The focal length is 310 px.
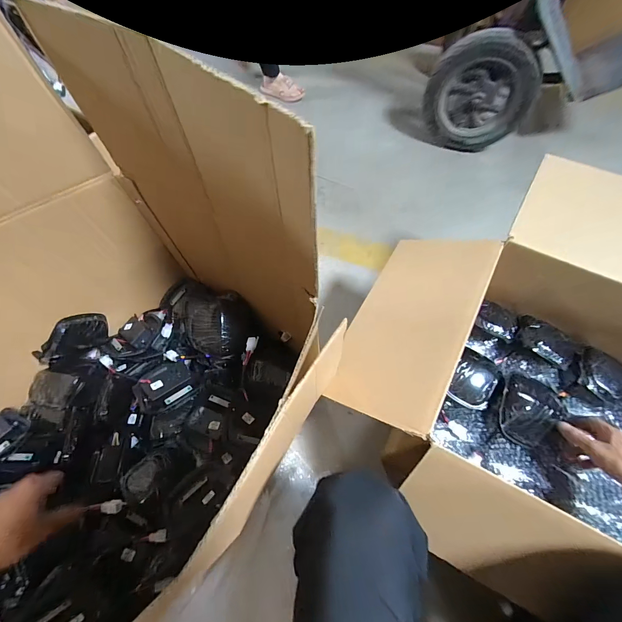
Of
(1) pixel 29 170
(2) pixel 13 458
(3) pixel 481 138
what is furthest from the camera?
(3) pixel 481 138

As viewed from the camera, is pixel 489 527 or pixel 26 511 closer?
pixel 26 511

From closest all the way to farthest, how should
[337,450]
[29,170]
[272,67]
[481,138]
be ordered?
[29,170] < [337,450] < [481,138] < [272,67]

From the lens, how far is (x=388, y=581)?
298 millimetres

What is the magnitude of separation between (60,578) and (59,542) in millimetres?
53

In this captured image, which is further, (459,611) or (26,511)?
(459,611)

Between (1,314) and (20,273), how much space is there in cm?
9.7

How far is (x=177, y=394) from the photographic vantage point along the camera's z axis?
624 mm

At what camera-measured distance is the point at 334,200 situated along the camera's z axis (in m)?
1.194

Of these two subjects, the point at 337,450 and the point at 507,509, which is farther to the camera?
the point at 337,450

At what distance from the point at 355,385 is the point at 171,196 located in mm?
454

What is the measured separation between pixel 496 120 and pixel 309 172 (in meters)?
1.387

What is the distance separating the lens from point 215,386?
658 mm

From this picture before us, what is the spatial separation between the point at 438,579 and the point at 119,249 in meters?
0.956

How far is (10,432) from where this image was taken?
0.568 meters

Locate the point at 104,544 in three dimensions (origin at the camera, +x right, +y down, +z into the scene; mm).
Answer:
(-366, 412, 543)

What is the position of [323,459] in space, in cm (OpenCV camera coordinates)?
(3.1, 37.6, 77.7)

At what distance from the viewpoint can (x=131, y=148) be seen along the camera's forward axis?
0.452 meters

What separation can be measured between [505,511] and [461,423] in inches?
7.38

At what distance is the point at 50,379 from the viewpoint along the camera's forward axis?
600 mm

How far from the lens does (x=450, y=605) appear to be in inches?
23.78

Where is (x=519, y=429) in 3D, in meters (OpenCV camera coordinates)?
(0.388, 0.221, 0.572)

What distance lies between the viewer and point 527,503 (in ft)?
1.324
